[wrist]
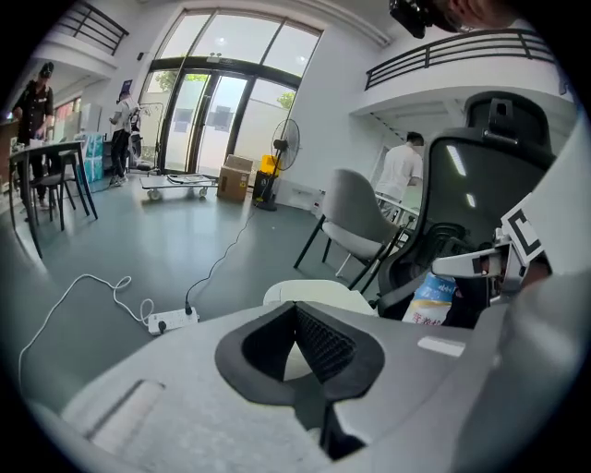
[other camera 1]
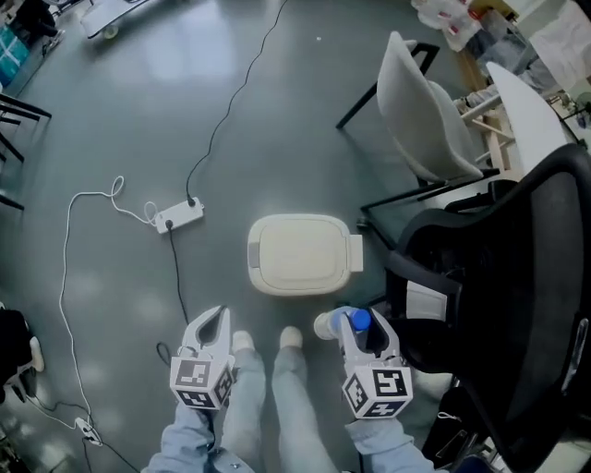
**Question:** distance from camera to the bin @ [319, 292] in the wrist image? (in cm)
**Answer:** 40cm

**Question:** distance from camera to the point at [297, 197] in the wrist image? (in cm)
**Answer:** 295cm

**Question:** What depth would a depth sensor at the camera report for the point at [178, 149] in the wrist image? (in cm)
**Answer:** 221cm

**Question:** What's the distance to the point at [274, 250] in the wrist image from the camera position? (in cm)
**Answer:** 126cm

